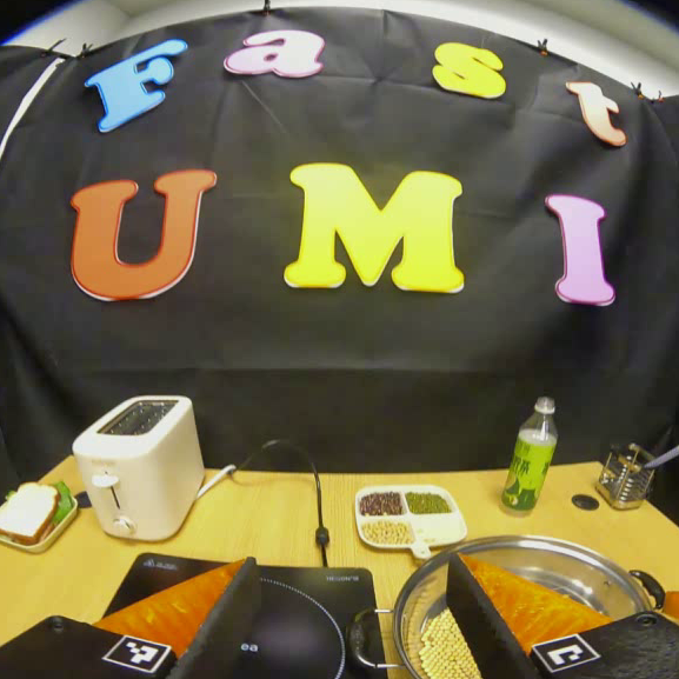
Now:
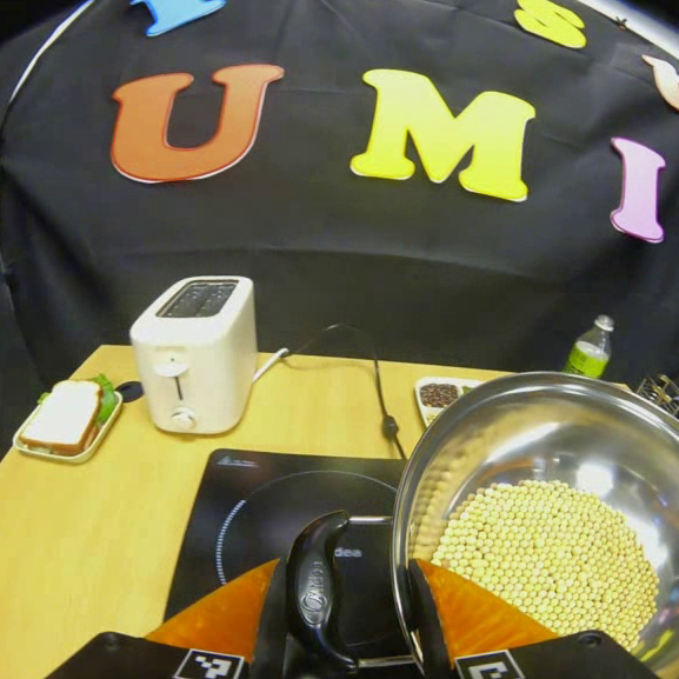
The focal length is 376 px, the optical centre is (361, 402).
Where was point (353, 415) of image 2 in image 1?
[289, 527]
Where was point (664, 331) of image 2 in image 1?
[635, 396]
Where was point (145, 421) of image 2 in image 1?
[95, 525]
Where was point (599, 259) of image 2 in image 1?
[549, 337]
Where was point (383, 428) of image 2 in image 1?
[315, 539]
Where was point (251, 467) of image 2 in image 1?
[171, 570]
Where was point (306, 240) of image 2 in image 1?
[249, 356]
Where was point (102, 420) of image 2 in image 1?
[58, 520]
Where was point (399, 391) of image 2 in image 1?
[338, 503]
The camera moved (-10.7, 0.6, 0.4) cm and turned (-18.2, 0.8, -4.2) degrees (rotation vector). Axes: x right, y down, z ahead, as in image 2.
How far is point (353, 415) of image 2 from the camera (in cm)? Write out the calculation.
Same point in image 1: (289, 527)
Lens distortion: too large to triangulate
Depth by eye ≈ 51.6 cm
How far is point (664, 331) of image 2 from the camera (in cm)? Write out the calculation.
Same point in image 1: (635, 396)
Lens distortion: too large to triangulate
Depth by eye ≈ 70.1 cm
